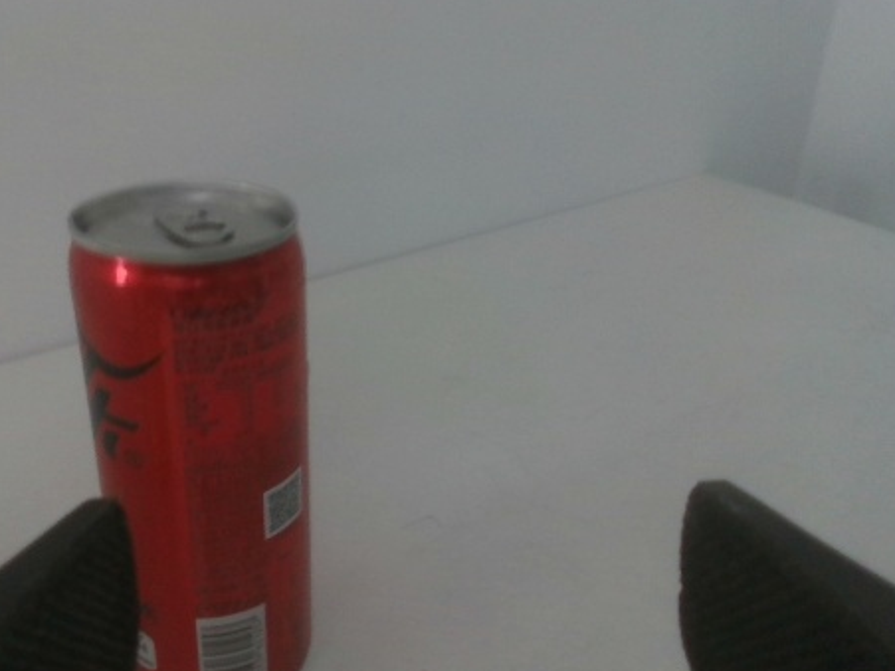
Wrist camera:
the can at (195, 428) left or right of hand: Left.
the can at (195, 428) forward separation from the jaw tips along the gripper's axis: 94mm.
